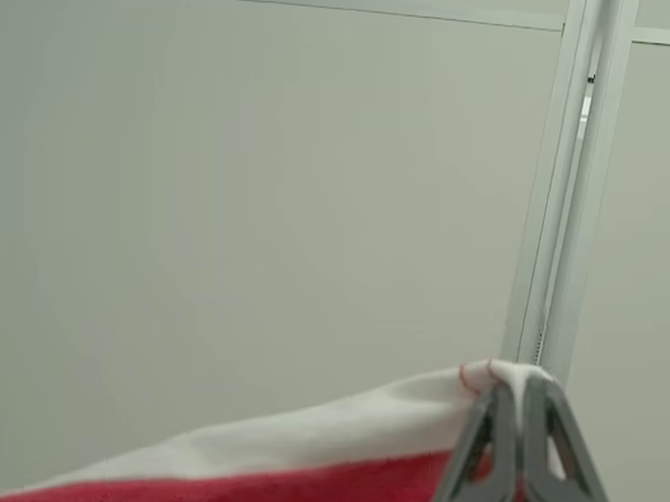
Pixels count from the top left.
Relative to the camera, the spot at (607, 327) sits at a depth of 0.584 meters.
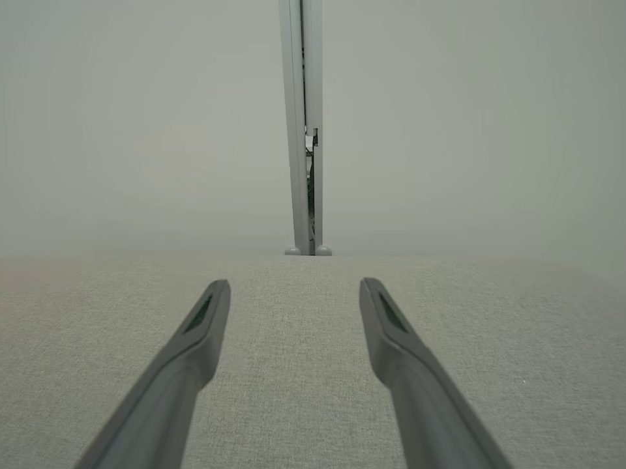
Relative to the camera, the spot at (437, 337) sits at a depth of 0.293 meters.
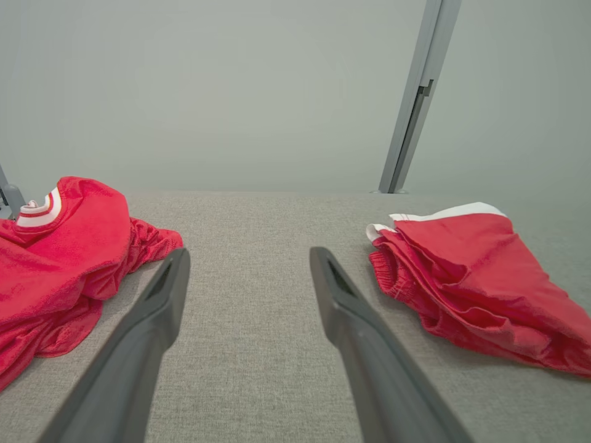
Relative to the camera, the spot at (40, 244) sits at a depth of 0.235 meters.
